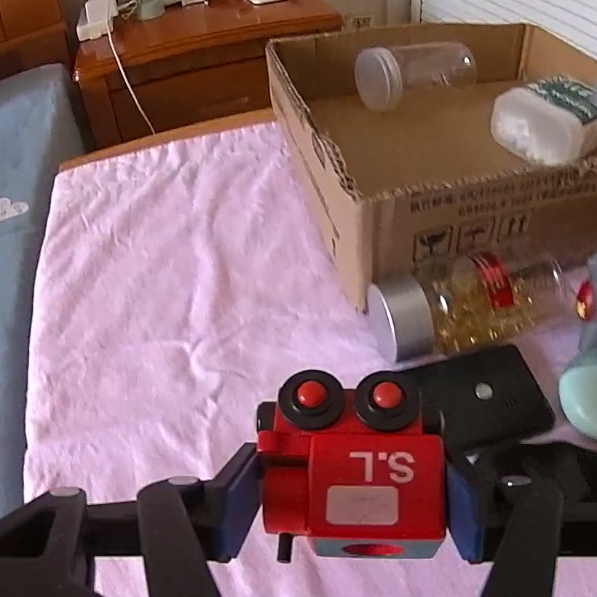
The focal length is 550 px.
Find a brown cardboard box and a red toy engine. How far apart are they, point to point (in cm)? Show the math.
Brown cardboard box: at (395, 204), depth ≈ 23.4 cm
Red toy engine: at (355, 464), depth ≈ 13.3 cm
Gap in the image plane ≈ 9.0 cm
Depth gap = 23.4 - 13.3 = 10.1 cm
Straight-line distance = √(gap in the image plane² + depth gap²) = √(9.0² + 10.1²) = 13.5 cm
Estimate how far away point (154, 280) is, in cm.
31.3
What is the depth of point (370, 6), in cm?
123.3
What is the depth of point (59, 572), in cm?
6.4
